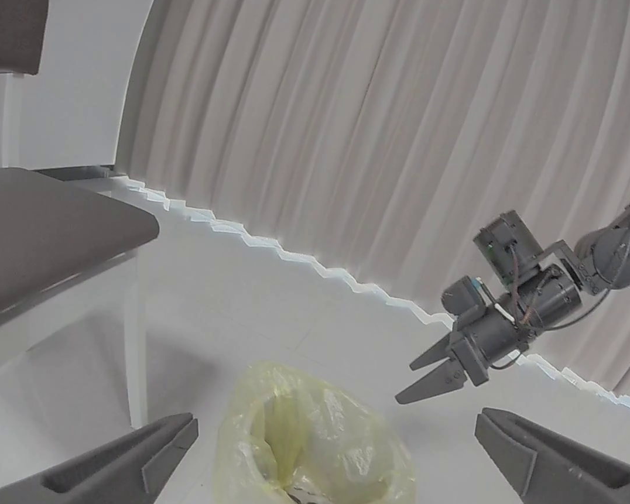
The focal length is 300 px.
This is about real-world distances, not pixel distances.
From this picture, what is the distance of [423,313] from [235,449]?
1280 mm

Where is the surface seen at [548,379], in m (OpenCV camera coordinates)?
(1.142, 0.616, 1.170)

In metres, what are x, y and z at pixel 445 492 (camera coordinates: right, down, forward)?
(0.304, 0.562, 0.553)

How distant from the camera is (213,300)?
102.2 centimetres

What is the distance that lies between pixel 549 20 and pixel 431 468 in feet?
5.91

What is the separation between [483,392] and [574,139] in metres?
1.15

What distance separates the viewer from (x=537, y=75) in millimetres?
1032

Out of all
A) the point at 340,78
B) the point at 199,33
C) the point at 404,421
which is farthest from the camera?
the point at 199,33

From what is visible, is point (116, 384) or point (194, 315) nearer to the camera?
point (116, 384)

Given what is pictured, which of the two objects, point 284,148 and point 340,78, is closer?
point 340,78

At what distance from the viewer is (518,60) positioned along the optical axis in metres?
1.05

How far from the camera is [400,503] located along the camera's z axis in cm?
29.6

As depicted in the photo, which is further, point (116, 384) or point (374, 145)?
point (374, 145)

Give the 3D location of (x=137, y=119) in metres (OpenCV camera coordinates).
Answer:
(-1.160, -0.868, 1.742)

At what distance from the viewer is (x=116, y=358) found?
646 millimetres

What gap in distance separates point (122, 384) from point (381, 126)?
1356 millimetres

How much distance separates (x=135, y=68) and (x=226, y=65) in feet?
2.51

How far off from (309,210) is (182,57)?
1207 millimetres

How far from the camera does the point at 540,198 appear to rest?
1.13 meters

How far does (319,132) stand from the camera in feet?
4.64

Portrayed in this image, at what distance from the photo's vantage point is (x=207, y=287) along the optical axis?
109.0 cm

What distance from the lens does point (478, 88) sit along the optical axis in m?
1.13

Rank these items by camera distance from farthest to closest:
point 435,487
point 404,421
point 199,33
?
1. point 199,33
2. point 404,421
3. point 435,487
